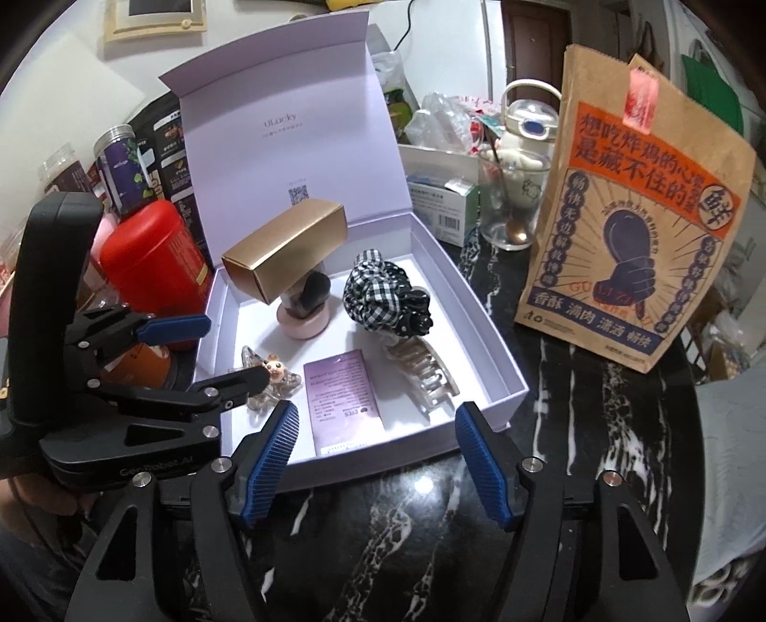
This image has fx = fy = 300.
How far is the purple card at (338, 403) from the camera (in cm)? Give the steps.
Physical span ≈ 5.1 cm
Edge pixels: (308, 412), (374, 394)
Span in pixels = √((374 − 308)² + (412 − 394)²) = 68 px
Distance = focal length × physical span / span in pixels = 300 × 5.1 / 68 = 22.5 cm
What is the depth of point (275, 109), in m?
0.233
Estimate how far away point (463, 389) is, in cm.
22.0
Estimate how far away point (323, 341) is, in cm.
26.9
